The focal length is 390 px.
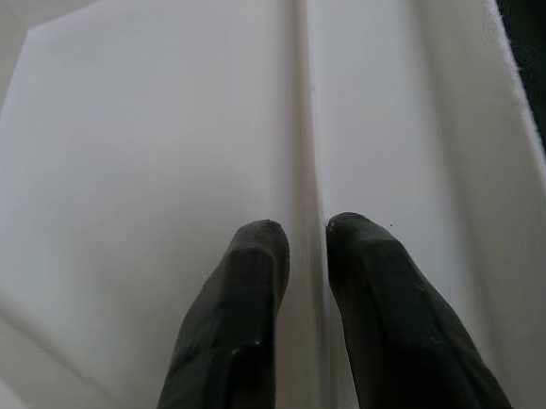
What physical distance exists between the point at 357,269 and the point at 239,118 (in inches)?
3.96

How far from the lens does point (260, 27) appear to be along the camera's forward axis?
17.2 cm

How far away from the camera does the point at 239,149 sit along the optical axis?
148 millimetres

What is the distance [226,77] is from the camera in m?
0.171

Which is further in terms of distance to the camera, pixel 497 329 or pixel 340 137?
pixel 340 137

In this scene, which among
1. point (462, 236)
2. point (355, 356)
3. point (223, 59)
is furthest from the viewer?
point (223, 59)

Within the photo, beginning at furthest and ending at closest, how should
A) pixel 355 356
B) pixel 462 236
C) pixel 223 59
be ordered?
pixel 223 59, pixel 462 236, pixel 355 356

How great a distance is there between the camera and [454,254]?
0.342 ft

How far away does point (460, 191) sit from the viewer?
0.364 feet

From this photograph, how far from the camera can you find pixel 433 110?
0.416ft

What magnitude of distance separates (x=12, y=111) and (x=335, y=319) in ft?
0.706

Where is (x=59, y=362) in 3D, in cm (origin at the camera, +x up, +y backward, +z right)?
(-5.5, -13.3, -7.4)

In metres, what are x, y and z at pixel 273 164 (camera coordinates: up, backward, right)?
(0.014, -0.138, 0.000)

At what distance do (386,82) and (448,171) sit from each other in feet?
0.143

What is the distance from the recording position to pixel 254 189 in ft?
0.444

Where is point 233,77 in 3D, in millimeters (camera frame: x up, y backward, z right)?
(55, -169, -17)

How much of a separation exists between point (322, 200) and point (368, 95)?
4.8 centimetres

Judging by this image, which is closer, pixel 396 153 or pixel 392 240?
pixel 392 240

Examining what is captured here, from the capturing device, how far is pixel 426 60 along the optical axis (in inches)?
5.39

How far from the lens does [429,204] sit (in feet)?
0.372

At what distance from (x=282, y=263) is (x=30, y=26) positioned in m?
0.245

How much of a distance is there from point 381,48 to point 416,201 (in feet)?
0.218

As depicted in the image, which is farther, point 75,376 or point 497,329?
point 75,376
